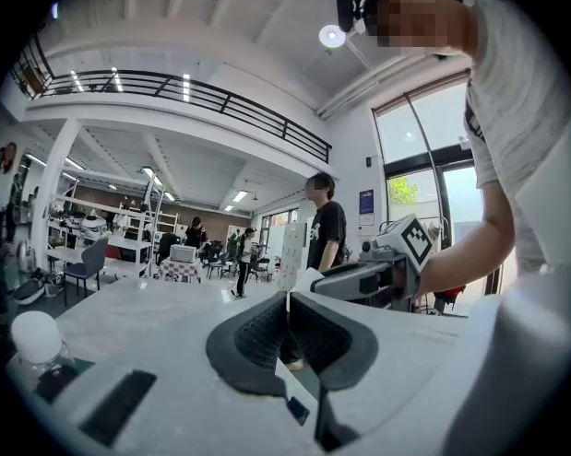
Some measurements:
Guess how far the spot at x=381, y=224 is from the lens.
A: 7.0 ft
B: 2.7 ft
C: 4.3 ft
A
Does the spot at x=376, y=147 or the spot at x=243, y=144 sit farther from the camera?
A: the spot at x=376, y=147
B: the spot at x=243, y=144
A
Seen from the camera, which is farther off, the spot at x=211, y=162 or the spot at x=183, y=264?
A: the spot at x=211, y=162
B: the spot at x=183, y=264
A
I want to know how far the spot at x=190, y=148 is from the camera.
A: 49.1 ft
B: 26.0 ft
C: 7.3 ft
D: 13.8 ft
C
